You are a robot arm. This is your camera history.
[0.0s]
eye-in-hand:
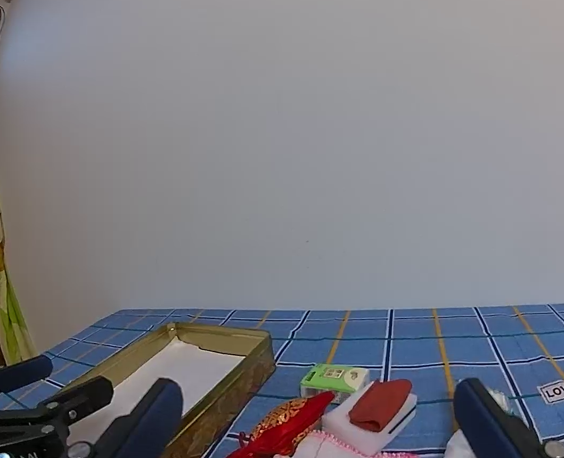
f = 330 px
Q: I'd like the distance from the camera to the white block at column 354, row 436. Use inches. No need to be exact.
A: 9 in
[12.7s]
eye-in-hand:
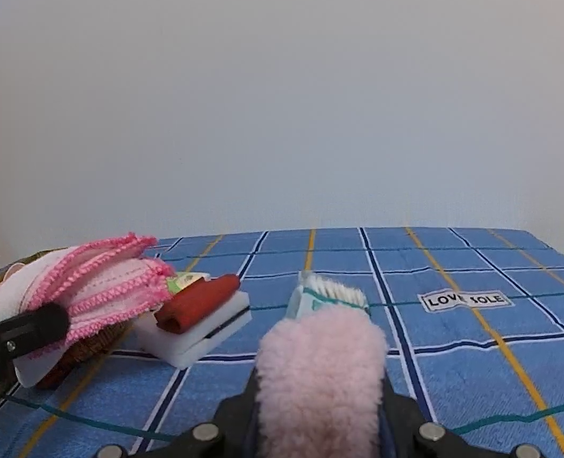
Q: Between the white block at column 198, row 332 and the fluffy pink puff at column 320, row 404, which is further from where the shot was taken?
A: The white block
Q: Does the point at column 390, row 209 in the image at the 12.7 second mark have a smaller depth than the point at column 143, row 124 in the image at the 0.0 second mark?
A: Yes
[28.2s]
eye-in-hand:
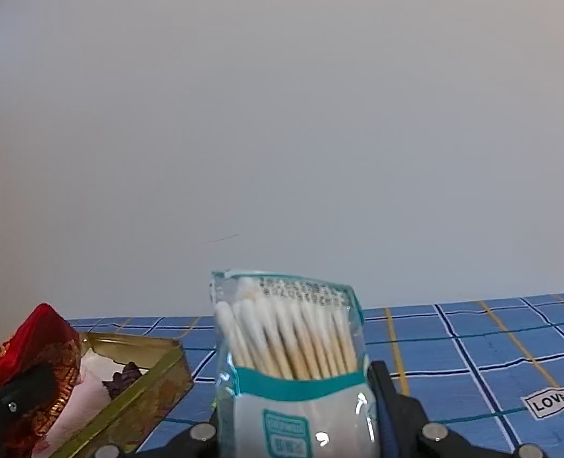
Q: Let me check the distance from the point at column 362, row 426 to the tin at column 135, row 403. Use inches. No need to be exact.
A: 10 in
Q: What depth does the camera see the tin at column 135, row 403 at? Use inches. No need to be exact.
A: 10 in
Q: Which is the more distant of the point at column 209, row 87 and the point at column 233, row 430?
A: The point at column 209, row 87
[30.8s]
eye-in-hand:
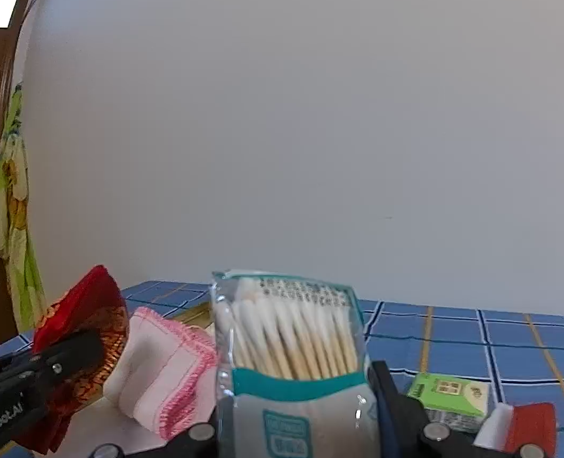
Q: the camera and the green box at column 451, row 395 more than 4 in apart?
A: Yes
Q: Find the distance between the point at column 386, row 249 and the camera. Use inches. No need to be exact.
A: 19 in
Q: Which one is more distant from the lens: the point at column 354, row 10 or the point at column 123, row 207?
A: The point at column 123, row 207
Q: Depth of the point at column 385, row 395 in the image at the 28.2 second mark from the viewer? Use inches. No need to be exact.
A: 3 in
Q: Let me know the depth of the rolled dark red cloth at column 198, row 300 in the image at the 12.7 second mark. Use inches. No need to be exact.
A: 10 in
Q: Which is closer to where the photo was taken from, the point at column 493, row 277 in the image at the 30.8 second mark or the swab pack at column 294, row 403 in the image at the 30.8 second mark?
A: The swab pack at column 294, row 403 in the image at the 30.8 second mark
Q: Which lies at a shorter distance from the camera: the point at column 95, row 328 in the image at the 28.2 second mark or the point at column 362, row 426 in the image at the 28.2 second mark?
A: The point at column 362, row 426 in the image at the 28.2 second mark
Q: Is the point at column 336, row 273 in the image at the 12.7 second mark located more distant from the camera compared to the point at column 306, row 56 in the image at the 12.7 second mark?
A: No
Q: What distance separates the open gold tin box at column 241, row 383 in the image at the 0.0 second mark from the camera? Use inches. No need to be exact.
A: 14 in
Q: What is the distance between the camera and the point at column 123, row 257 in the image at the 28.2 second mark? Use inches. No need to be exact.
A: 22 in
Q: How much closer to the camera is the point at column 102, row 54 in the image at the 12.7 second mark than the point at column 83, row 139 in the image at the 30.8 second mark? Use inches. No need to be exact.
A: 10 in
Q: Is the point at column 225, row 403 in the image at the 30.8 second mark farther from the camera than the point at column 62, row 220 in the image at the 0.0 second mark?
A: No
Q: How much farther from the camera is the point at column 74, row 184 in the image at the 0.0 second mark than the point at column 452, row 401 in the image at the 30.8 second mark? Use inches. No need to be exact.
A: 23 in
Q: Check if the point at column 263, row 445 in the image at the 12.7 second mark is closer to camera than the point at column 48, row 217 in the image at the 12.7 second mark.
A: Yes
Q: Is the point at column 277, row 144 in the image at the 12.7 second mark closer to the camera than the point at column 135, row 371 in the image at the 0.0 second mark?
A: No
